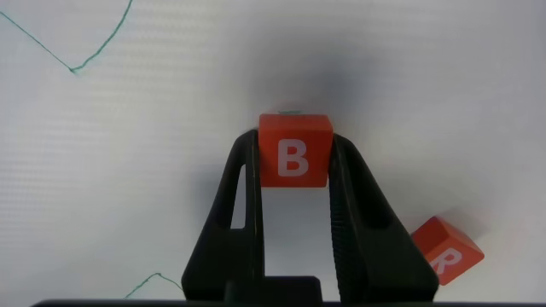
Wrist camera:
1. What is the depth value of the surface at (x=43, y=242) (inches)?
Approximately 6.1 inches.
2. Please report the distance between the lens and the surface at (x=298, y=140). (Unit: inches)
Approximately 4.4 inches.
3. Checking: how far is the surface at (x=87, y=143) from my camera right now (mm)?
Approximately 128 millimeters.
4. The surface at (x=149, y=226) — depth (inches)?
Approximately 6.0 inches.
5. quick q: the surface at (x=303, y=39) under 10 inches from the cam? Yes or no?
Yes.
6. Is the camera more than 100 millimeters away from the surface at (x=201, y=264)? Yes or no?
No.
